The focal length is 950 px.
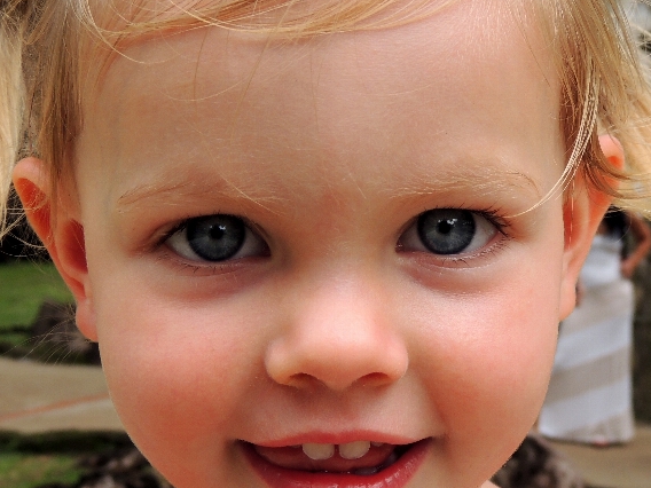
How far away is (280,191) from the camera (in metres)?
0.87

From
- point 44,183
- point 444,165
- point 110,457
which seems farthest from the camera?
point 110,457

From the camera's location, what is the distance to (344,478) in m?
0.93

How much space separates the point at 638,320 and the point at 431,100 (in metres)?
5.64

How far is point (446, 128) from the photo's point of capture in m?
0.88

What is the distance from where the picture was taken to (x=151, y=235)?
3.14 ft

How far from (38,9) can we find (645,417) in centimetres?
586

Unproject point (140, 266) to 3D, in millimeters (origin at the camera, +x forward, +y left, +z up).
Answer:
(966, 183, -21)

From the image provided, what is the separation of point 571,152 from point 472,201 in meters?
0.22

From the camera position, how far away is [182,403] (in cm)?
92

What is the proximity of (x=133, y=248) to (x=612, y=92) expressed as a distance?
25.0 inches

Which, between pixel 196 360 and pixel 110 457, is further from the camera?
pixel 110 457

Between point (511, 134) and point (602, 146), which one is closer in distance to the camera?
point (511, 134)

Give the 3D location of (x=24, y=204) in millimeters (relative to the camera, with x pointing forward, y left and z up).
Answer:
(1231, 378, 51)

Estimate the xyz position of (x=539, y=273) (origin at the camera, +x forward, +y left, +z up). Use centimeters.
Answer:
(100, -23, -3)

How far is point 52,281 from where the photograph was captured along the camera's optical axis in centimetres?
202

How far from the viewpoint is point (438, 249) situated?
0.94m

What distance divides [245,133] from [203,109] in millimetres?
49

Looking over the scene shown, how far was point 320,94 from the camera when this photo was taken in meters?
0.85

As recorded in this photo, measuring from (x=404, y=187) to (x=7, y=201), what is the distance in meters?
0.90

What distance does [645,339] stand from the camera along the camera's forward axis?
6.23 m

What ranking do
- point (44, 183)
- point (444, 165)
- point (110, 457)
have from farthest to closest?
point (110, 457) → point (44, 183) → point (444, 165)

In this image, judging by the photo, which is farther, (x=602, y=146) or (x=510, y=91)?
(x=602, y=146)
